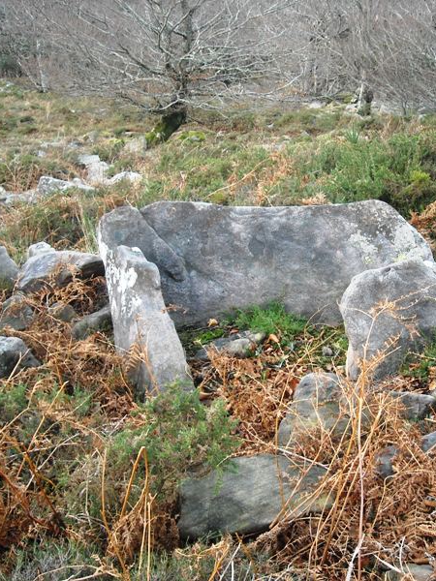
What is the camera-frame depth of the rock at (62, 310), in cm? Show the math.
Edge pixels: (50, 306), (76, 317)
Real size across the view ~ 17.7 cm
Size in the image = sqrt((76 - 50)**2 + (317 - 306)**2) = 28 px
Focal length ~ 780 px
Distance = focal length * real size / size in the image = 780 * 17.7 / 28 = 493.1 cm
